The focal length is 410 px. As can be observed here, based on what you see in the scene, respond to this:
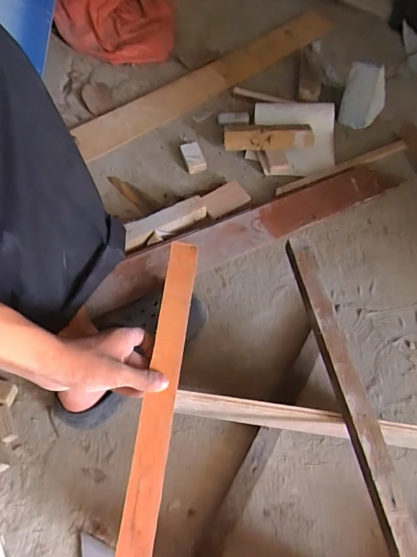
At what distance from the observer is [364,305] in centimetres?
74.2

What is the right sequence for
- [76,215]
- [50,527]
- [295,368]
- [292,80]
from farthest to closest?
1. [292,80]
2. [295,368]
3. [50,527]
4. [76,215]

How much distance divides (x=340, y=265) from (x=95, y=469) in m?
0.56

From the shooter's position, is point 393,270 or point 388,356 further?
point 393,270

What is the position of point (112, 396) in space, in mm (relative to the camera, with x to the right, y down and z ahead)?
(-141, 173, 586)

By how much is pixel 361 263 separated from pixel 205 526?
1.769ft

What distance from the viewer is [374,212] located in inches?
33.55

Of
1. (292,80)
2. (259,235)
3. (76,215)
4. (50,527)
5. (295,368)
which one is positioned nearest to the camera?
(76,215)

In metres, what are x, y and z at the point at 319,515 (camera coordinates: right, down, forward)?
(0.157, 0.335, 0.567)

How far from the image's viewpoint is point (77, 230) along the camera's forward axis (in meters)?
0.47

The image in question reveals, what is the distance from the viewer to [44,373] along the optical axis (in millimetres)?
380

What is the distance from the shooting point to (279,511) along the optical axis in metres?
0.57

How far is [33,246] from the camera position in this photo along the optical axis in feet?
1.43

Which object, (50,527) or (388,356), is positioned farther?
(388,356)

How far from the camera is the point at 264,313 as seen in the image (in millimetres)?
723

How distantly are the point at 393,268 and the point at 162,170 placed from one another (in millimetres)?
520

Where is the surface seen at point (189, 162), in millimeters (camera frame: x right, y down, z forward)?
(-41, -251, 888)

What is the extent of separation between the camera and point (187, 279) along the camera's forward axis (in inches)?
19.77

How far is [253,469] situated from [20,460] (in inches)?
13.56

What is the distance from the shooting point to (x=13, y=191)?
394 mm

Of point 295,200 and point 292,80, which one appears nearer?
point 295,200

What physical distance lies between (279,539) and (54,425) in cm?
36.7

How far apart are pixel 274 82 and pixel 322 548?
1093 mm
